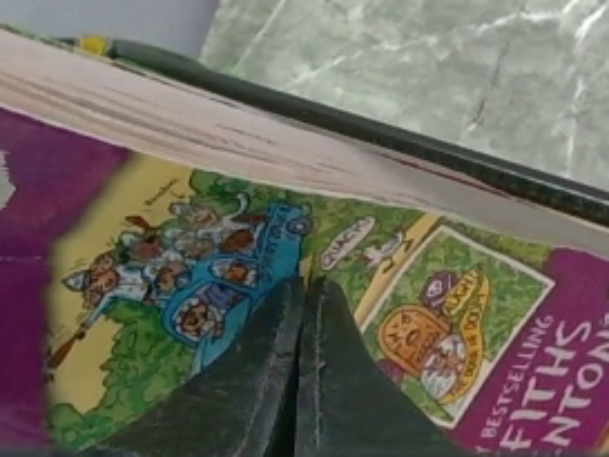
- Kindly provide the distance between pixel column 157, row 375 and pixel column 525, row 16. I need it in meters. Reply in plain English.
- From pixel column 157, row 375 to pixel column 525, row 16 it is 0.370 m.
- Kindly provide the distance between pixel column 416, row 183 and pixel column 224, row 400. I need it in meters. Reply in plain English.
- From pixel column 416, row 183 to pixel column 224, row 400 it is 0.071 m.
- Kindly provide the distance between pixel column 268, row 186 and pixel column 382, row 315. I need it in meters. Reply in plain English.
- From pixel column 268, row 186 to pixel column 382, row 315 it is 0.041 m.
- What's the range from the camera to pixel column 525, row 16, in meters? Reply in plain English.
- In this image, the depth of pixel column 525, row 16 is roughly 0.452 m.
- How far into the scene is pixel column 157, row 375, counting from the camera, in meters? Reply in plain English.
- From where the picture was taken, pixel column 157, row 375 is about 0.136 m away.
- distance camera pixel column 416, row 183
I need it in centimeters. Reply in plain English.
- The distance between the lens and pixel column 416, row 183 is 15.3 cm.
